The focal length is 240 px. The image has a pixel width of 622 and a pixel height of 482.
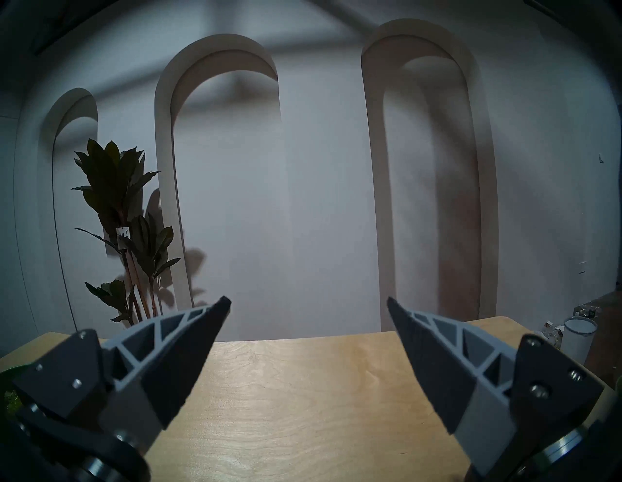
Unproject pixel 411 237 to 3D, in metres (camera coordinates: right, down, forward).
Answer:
(0.695, -0.023, 1.547)

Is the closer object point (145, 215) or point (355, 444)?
point (355, 444)

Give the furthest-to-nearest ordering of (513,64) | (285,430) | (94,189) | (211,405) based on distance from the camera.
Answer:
(513,64)
(94,189)
(211,405)
(285,430)

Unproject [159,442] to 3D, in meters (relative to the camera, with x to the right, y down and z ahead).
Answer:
(-0.181, 0.245, 0.232)

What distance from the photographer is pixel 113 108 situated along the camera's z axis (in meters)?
1.326

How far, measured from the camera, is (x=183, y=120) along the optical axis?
1.523m

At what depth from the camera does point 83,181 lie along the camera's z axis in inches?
61.96

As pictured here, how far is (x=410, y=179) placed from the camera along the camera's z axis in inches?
59.46

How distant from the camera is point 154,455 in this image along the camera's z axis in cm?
21.1

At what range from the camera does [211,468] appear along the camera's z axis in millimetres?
203

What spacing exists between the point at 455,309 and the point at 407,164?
1064mm

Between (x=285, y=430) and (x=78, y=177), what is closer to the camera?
(x=285, y=430)

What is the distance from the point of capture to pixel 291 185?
4.466 feet

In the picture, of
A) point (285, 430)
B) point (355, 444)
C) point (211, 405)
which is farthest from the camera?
point (211, 405)

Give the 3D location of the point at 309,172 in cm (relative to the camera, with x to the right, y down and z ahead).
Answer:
(1.1, -39.5, 135.1)

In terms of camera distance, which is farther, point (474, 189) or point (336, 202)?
point (474, 189)

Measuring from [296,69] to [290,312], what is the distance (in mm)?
1546

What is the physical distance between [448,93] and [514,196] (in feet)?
2.697

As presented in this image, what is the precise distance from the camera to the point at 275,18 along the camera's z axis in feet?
4.096

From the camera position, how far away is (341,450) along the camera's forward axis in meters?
0.224

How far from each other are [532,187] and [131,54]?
2.833 metres

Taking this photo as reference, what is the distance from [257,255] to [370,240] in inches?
29.62

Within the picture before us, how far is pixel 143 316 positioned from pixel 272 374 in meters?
1.469
